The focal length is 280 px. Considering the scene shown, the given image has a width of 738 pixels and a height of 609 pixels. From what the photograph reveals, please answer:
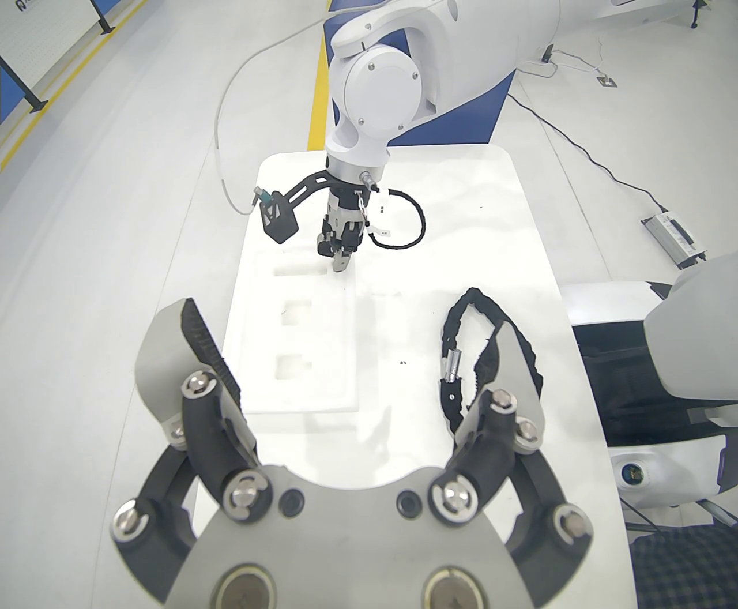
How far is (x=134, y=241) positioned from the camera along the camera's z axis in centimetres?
136.8

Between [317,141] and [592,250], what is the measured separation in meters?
1.546

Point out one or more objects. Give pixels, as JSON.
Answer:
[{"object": "grey power brick", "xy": [675, 239]}]

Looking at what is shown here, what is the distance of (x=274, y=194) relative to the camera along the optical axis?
13.89 inches

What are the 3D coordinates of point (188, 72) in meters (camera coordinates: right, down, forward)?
(-1.304, -1.872, 2.035)

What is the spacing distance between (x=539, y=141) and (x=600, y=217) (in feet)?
1.912

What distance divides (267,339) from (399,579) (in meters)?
0.417

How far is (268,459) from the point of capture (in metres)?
0.388

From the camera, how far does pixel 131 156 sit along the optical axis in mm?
1655

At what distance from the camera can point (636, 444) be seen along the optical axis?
1.889 ft

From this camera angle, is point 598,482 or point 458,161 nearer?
point 598,482

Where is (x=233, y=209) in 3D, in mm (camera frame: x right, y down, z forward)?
(-623, -521, 1415)

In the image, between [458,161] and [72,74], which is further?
[72,74]

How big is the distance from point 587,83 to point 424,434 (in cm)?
266.6

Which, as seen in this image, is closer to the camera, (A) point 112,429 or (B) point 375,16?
(B) point 375,16

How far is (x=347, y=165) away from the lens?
1.020 ft

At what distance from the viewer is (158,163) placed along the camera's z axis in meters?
1.607

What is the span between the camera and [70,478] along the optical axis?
36.30 inches
